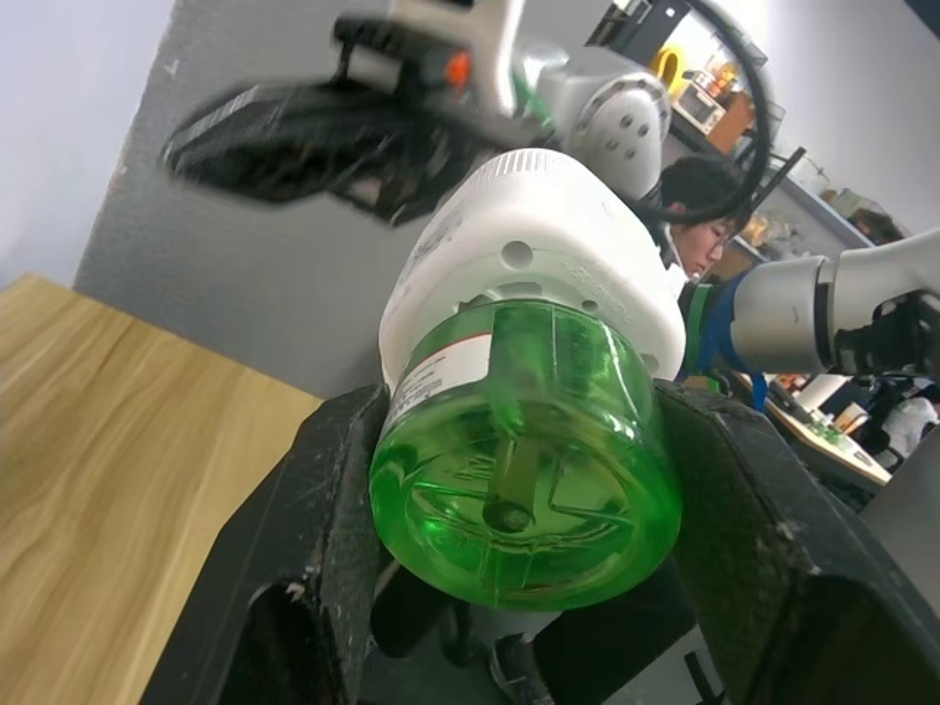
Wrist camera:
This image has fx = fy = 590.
**Measure the width of the green liquid bottle at (523, 485) from the image. [m]**
Approximately 0.040 m.

**Please report the distance between the lens and the green liquid bottle at (523, 485). [m]**
Approximately 0.078 m.

